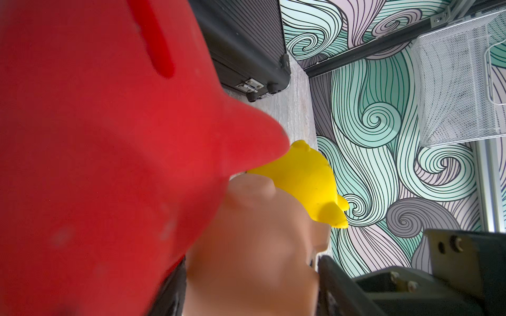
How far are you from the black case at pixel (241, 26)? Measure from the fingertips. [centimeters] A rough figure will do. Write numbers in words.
seventeen centimetres
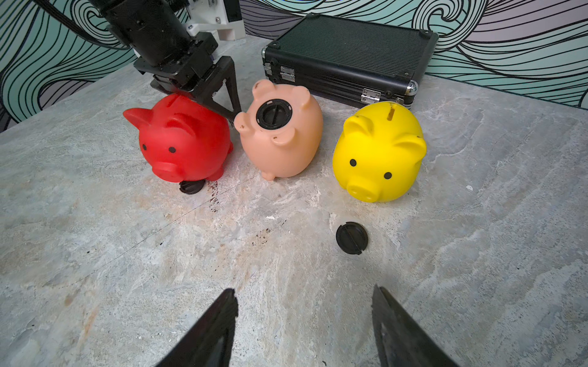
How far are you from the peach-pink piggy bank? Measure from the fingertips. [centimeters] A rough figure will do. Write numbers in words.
eighteen centimetres
